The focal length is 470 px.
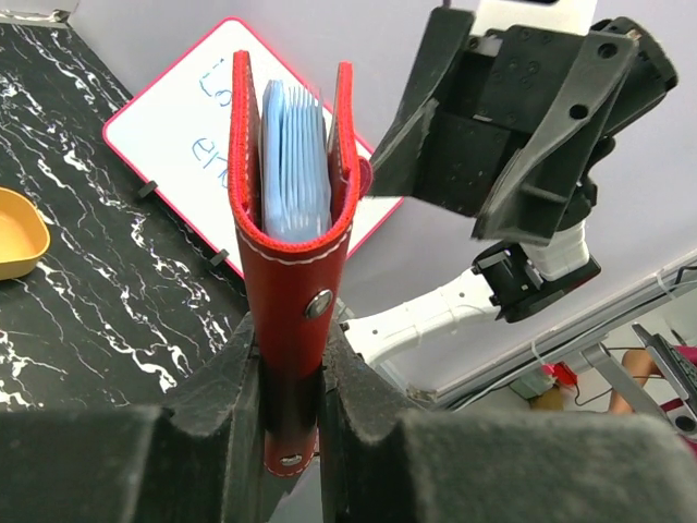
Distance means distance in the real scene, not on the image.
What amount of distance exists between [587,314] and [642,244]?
0.129 meters

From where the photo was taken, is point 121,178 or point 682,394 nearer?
point 682,394

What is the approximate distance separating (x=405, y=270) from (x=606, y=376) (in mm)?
361

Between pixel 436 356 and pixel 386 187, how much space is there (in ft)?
2.346

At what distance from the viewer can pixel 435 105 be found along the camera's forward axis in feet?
0.823

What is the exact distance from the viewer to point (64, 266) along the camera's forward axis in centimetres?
54.0

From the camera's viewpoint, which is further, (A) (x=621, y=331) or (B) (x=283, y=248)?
(A) (x=621, y=331)

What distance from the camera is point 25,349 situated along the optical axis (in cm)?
45.1

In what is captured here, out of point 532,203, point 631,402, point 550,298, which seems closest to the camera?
point 532,203

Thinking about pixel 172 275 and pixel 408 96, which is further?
pixel 172 275

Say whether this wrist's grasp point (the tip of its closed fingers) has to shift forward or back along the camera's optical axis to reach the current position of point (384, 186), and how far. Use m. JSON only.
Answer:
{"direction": "forward", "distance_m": 0.086}

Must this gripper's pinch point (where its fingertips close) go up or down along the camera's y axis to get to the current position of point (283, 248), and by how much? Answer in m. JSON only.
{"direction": "up", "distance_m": 0.021}

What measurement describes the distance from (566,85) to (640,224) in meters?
0.612

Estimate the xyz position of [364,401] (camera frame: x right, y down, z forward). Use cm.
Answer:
(0.2, 2.4, 8.0)

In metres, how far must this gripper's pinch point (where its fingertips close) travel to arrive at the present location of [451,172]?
0.160

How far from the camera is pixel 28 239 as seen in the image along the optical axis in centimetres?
50.9

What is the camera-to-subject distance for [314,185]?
0.087 meters

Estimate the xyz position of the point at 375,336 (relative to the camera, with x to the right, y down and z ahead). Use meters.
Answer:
(0.032, 0.093, 0.595)

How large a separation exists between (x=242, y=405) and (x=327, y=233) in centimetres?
3.1

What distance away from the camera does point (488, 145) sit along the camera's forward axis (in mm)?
261

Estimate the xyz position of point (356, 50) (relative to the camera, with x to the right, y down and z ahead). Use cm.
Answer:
(1.1, -33.2, 74.8)

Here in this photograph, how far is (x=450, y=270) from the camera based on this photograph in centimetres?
83.4

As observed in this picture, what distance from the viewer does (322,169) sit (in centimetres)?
8.9

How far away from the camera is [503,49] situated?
254 mm

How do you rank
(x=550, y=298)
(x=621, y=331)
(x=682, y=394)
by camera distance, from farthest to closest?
1. (x=621, y=331)
2. (x=682, y=394)
3. (x=550, y=298)

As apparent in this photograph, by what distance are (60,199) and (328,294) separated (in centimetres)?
64.2

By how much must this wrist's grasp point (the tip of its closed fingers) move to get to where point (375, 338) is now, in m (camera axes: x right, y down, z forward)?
(0.050, 0.077, 0.446)
